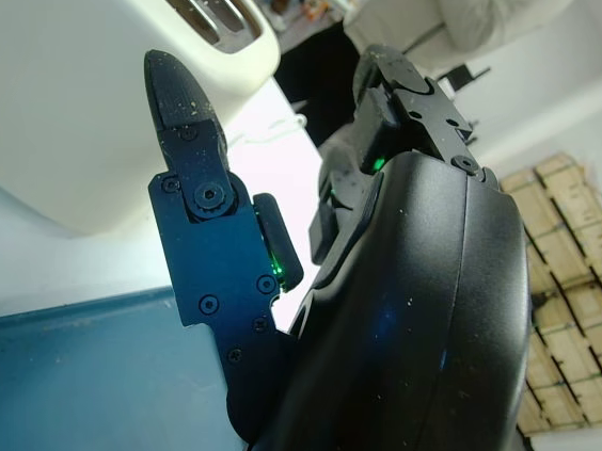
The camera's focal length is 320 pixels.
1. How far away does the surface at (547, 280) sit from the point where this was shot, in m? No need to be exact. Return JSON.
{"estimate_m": 2.70}
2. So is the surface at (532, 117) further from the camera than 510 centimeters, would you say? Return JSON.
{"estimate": false}
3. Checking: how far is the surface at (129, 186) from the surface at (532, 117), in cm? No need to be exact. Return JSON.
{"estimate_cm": 357}
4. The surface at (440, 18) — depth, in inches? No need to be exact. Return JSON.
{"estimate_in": 30}
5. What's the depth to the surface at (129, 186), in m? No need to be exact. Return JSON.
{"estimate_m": 0.18}
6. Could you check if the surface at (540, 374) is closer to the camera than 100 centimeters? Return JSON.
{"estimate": false}
